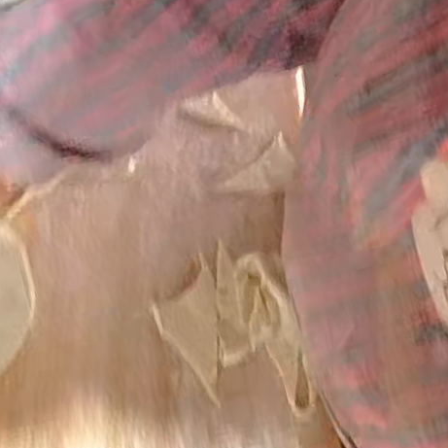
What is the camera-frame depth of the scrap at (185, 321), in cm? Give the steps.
Edge pixels: (204, 260), (210, 400)
Actual size across the line of sight ≈ 9.4 cm
Size in pixels = √((210 - 204)² + (400 - 260)²) = 140 px
Focal length ≈ 660 px
Depth = focal length · actual size / size in pixels = 660 · 9.4 / 140 = 44.3 cm
